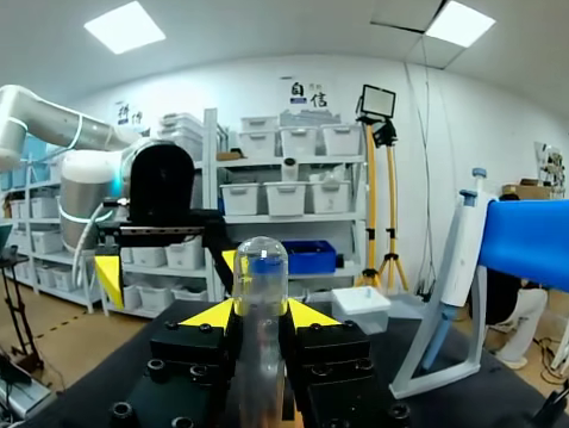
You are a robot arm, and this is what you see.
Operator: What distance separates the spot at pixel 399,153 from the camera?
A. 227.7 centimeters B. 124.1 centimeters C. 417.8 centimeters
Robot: A. 227.7 centimeters
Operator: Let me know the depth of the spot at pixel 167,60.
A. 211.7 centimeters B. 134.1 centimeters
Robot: A. 211.7 centimeters
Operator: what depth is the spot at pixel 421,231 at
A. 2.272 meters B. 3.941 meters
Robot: A. 2.272 meters
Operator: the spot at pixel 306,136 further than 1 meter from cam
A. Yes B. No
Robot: A. Yes
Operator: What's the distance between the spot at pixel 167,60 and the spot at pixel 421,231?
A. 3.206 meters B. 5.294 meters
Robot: A. 3.206 meters
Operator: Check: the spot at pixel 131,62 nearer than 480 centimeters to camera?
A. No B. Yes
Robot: B. Yes
